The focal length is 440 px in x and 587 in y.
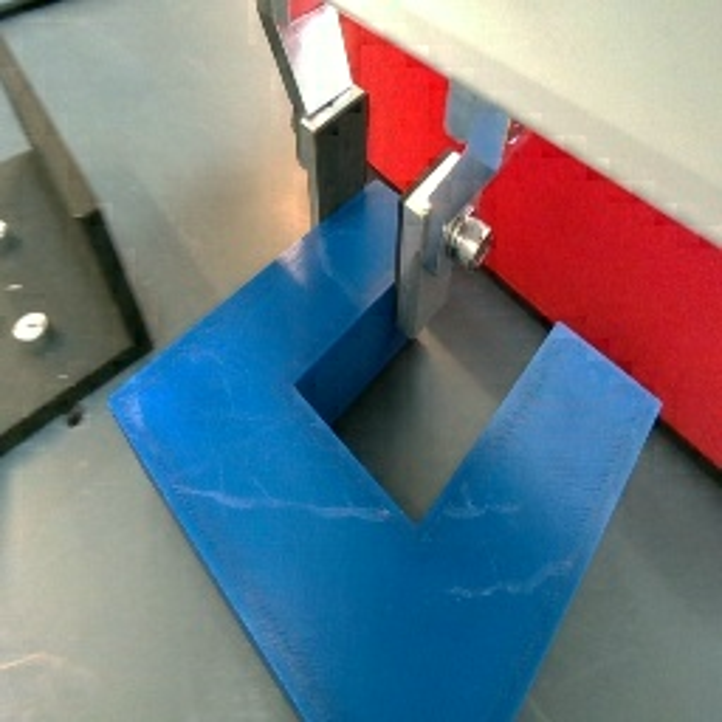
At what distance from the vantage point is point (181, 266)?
0.18 metres

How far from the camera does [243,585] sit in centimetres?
8.9

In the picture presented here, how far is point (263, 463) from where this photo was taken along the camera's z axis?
0.10 metres

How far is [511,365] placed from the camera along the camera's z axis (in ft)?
0.54

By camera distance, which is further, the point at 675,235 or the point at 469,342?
the point at 469,342

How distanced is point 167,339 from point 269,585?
0.10 meters

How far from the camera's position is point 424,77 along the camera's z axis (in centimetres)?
16.9

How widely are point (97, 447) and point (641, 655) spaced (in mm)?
169

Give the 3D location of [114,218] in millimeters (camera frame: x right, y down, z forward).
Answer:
(-109, -48, 199)

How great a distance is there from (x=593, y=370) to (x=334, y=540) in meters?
0.08

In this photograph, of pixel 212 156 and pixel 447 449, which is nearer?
pixel 447 449

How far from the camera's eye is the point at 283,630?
0.281 ft

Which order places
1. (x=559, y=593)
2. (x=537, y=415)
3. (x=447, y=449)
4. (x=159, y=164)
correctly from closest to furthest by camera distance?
(x=559, y=593) < (x=537, y=415) < (x=447, y=449) < (x=159, y=164)

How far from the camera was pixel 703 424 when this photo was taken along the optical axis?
13.6 cm

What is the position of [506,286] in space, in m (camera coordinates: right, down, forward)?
(0.064, -0.023, 0.183)

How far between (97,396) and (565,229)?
16.7cm

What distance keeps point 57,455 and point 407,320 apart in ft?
0.39

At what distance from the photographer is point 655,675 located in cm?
11.5

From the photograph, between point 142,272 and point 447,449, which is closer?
point 447,449

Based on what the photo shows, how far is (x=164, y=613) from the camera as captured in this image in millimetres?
120

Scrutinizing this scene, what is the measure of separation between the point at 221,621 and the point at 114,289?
8.4 cm

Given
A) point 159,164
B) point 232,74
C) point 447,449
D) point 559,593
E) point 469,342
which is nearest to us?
point 559,593

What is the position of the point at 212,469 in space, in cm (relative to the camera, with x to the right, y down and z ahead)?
(-3.2, 1.9, 10.1)
